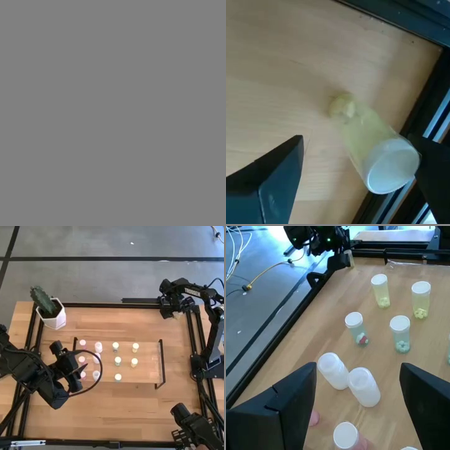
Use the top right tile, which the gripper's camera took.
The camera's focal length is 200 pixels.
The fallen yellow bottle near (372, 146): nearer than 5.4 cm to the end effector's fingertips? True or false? true
